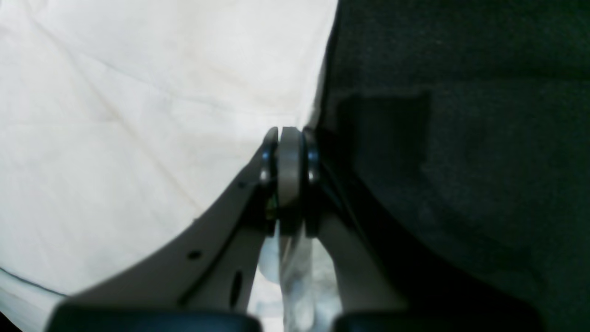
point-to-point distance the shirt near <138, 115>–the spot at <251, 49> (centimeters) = 8
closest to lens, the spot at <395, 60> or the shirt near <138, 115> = spot at <395, 60>
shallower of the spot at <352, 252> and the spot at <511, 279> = spot at <352, 252>
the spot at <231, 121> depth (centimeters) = 14
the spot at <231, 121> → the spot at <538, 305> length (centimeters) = 19
